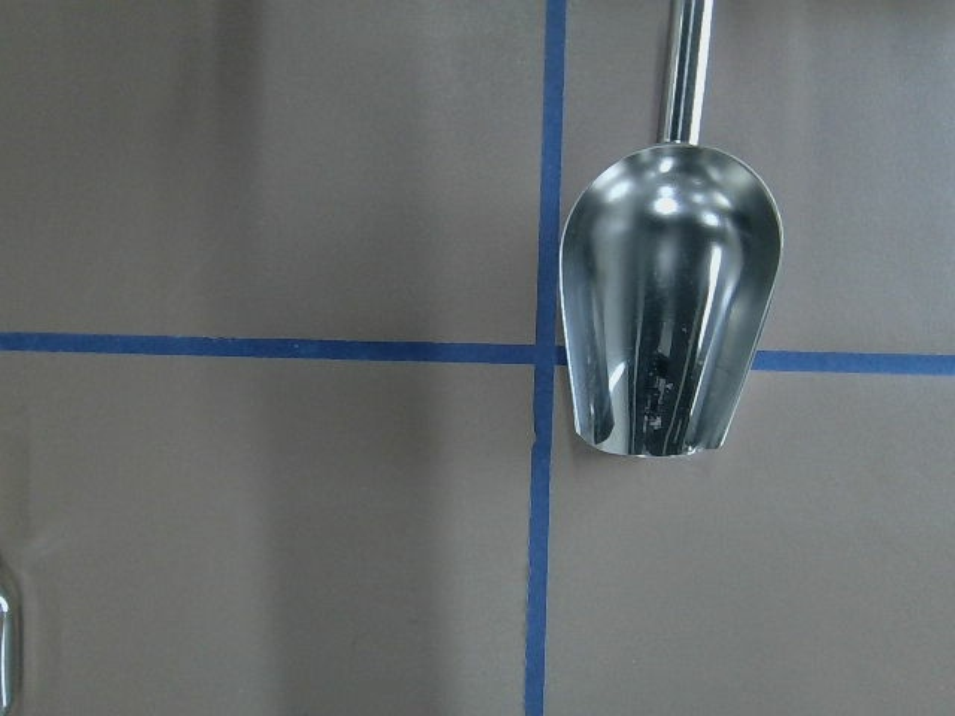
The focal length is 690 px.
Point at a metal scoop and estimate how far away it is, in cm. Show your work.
Position in the image: (669, 299)
Edge pixels: (574, 208), (781, 252)
Span in pixels = sqrt((781 - 574)^2 + (252 - 208)^2) = 212 px
True span: about 9.4 cm
Depth = focal length * true span / span in pixels = 690 * 9.4 / 212 = 30.6 cm
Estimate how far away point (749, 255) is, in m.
0.308
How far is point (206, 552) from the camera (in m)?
0.360
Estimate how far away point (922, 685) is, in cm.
34.5
